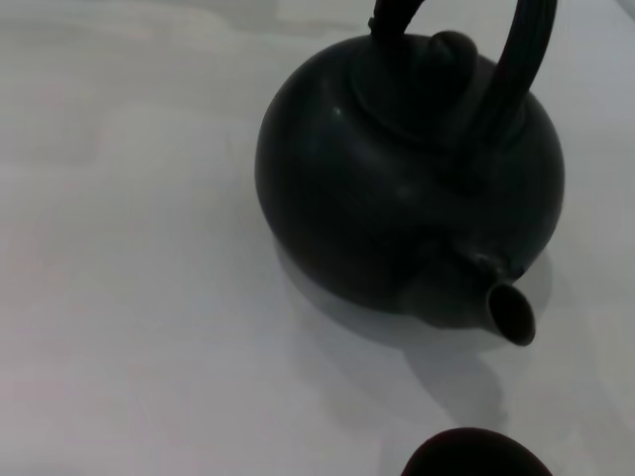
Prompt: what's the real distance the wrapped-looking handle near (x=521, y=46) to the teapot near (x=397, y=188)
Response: 5.7 cm

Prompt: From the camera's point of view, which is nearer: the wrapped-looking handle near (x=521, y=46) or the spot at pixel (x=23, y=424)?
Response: The wrapped-looking handle near (x=521, y=46)

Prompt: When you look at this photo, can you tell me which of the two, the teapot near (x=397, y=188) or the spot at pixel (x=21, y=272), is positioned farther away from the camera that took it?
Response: The spot at pixel (x=21, y=272)

